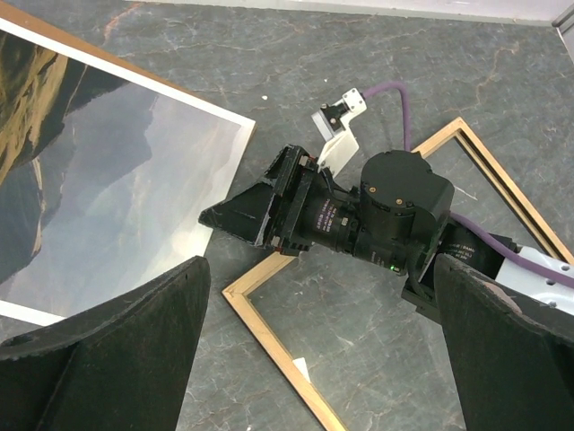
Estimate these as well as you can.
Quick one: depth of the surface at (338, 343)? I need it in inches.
17.7 inches
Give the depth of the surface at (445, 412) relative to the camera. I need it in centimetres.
45.2 centimetres
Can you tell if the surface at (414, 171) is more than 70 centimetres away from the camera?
No
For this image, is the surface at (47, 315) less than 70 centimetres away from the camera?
Yes
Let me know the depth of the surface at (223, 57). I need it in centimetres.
53.1 centimetres
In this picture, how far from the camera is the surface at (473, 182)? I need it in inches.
22.2 inches
